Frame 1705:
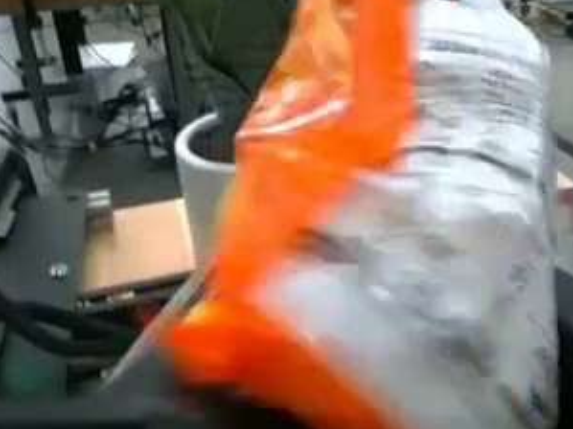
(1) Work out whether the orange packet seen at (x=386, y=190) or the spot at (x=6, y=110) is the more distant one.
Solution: The spot at (x=6, y=110).
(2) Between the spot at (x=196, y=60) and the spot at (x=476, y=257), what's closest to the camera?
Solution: The spot at (x=476, y=257).
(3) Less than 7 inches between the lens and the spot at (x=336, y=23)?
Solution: Yes.
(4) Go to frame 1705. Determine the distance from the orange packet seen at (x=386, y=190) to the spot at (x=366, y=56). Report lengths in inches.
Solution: Approx. 0.7 inches.
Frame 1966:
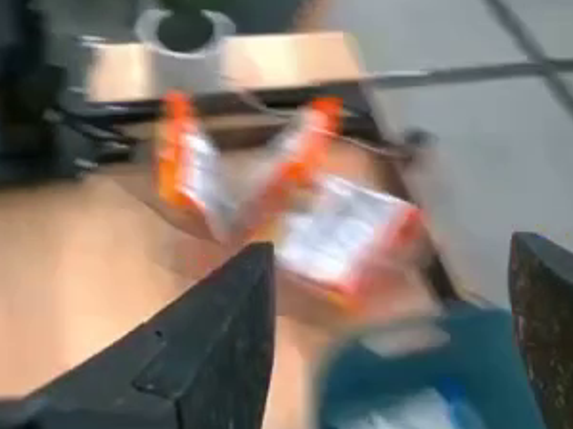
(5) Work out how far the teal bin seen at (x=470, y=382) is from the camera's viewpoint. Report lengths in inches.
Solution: Approx. 20.5 inches.
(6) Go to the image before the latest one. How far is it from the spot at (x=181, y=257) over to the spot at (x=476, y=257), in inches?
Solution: Approx. 13.1 inches.
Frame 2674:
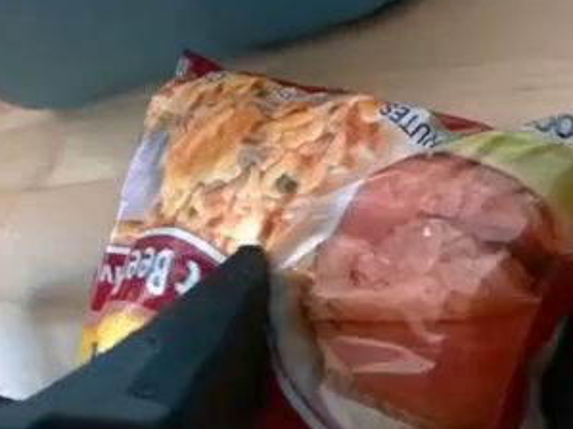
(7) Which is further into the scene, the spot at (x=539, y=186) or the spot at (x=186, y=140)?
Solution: The spot at (x=186, y=140).
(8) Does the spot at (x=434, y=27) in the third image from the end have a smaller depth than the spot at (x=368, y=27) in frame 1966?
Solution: Yes.
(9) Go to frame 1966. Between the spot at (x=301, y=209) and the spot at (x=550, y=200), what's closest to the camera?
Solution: The spot at (x=301, y=209).
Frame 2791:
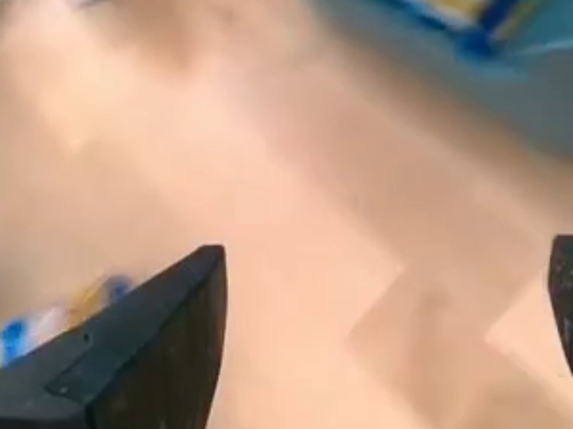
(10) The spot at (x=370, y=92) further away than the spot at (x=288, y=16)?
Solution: No.
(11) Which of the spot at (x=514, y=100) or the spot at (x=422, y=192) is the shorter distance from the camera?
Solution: The spot at (x=514, y=100).
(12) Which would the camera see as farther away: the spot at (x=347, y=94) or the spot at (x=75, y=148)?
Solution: The spot at (x=75, y=148).
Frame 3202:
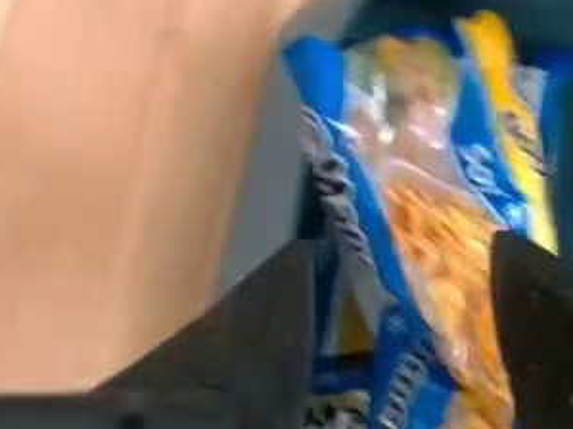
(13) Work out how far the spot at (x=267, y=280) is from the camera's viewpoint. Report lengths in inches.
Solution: Approx. 3.5 inches.
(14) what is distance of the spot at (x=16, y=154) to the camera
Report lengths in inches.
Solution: Approx. 7.4 inches.
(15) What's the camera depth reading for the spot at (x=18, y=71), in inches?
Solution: Approx. 7.3 inches.
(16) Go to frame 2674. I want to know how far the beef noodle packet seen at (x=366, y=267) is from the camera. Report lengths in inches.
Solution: Approx. 3.4 inches.
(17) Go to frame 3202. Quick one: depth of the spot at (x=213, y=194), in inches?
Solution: Approx. 8.5 inches.
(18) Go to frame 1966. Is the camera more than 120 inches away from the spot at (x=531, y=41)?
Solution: No.
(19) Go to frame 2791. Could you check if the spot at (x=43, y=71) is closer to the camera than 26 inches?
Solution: Yes.
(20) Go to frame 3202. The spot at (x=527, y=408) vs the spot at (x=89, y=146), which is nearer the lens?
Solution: The spot at (x=527, y=408).
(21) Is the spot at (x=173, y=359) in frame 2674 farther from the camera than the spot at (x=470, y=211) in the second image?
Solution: No.
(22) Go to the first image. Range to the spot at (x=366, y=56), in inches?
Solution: Approx. 3.0 inches.
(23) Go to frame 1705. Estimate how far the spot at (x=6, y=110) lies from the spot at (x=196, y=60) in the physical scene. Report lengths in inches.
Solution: Approx. 92.1 inches.
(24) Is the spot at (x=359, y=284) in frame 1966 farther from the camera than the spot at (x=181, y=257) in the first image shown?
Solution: Yes.
